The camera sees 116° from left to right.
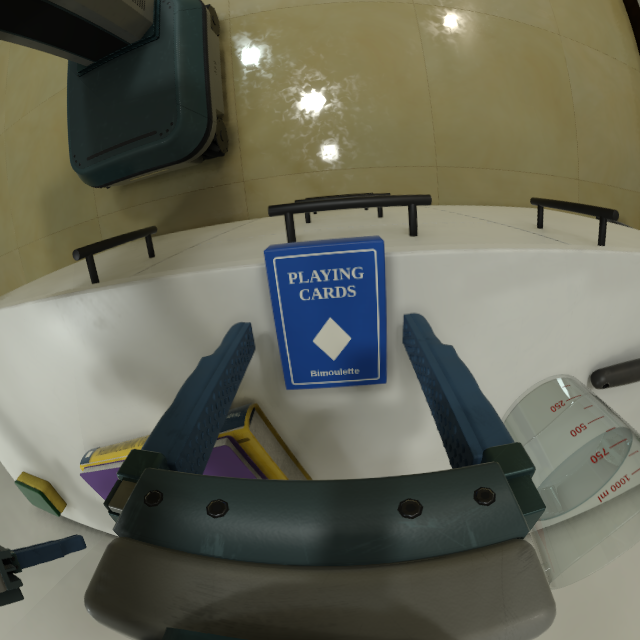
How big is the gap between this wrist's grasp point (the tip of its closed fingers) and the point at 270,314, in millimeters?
51

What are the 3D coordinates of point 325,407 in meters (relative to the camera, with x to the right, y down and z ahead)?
(0.004, 0.066, 0.231)

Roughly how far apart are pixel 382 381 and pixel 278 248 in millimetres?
105

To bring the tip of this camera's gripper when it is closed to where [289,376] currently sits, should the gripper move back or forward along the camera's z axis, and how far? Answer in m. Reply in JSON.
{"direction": "forward", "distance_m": 0.031}

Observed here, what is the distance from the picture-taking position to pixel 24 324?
0.217 meters

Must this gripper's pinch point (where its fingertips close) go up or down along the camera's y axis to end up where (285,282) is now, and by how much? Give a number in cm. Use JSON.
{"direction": "up", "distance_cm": 2.7}

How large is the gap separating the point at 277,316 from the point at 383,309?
0.202 feet

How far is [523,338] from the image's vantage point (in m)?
0.203

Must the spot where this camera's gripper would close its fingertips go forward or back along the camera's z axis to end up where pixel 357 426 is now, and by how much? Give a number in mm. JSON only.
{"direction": "forward", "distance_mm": 70}

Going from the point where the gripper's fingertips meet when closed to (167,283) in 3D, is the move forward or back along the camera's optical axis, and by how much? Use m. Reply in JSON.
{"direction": "forward", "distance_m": 0.029}

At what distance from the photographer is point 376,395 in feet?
0.739

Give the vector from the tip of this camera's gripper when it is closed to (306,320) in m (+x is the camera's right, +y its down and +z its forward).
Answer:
(-0.012, -0.006, 0.015)

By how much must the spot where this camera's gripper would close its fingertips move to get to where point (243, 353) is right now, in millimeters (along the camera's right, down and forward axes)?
(-41, 10, -19)

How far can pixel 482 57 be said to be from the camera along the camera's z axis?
685 mm

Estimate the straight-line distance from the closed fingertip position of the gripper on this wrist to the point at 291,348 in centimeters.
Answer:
3.3

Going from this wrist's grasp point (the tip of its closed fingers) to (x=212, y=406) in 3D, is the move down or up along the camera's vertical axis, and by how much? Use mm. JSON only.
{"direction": "down", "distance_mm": 25}

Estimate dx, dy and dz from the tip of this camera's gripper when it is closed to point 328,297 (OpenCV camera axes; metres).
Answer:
(0.001, -0.019, 0.009)

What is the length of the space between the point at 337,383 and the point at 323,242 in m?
0.089

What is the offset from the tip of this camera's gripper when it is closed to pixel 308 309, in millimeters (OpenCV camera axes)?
(-11, -12, 12)

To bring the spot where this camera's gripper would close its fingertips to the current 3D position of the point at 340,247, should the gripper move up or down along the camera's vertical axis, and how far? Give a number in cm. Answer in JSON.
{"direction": "up", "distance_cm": 4.5}
